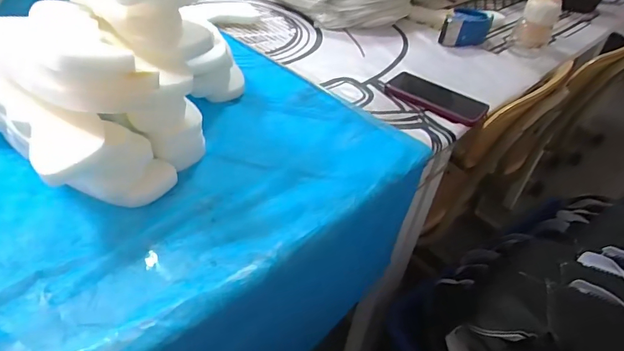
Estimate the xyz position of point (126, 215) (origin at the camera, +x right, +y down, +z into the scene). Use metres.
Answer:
(-0.195, 0.042, 0.453)

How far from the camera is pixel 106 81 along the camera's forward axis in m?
0.399

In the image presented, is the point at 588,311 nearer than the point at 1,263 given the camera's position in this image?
No

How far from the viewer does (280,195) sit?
50.5cm

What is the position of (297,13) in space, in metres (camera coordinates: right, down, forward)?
(-0.031, -0.360, 0.953)

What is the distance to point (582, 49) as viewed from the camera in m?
1.024

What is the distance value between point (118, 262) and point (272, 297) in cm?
15.9

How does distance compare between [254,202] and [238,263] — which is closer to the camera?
[238,263]

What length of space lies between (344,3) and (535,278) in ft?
2.055

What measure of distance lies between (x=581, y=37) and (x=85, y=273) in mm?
1158

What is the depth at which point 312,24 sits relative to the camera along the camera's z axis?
909 millimetres

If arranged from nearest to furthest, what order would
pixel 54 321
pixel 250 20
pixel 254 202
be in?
pixel 54 321 → pixel 254 202 → pixel 250 20

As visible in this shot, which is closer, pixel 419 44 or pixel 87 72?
pixel 87 72

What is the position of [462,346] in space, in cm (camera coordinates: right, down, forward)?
(23.4, 26.7, 66.8)

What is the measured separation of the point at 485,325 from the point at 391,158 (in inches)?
11.36

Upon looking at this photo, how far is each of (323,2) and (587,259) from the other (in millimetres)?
663

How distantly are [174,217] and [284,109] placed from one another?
0.260 meters

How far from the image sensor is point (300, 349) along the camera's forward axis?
594 millimetres

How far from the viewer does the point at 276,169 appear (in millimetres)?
538

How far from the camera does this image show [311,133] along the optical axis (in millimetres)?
604

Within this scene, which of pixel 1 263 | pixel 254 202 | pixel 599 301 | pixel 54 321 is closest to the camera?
pixel 54 321

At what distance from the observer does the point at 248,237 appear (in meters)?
0.450

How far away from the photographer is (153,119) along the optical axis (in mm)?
494
